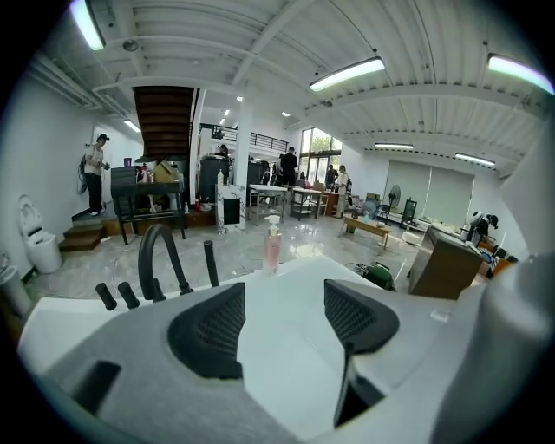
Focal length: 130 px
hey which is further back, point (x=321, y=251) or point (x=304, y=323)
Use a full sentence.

Of point (x=321, y=251) and point (x=304, y=323), the one sitting further away is point (x=321, y=251).

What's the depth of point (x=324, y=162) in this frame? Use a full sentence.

Point (x=324, y=162) lies at roughly 5.94 metres from the camera.

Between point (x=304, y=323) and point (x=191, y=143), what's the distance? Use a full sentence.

A string stretched from point (x=304, y=323) to point (x=191, y=143) would measure 3.01 metres.

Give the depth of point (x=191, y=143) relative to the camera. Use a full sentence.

From the lens, point (x=191, y=143) is about 1.94 metres away.

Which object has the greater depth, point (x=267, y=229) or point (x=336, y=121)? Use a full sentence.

In this photo, of point (x=267, y=229) and point (x=336, y=121), the more distant one is point (x=336, y=121).

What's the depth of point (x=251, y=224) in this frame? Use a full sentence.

The z-distance from the camera to point (x=251, y=224) is 2.69 metres.

